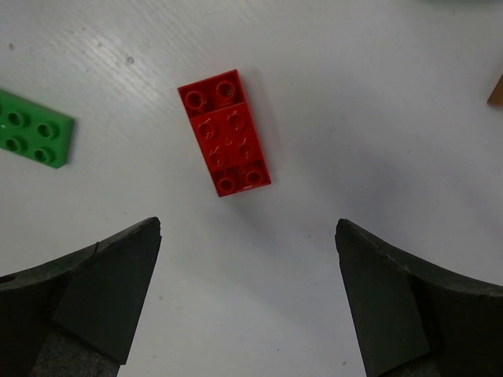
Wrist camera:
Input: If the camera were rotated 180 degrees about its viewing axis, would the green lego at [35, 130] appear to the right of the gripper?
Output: yes
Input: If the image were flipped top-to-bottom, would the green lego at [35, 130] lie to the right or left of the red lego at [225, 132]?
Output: left
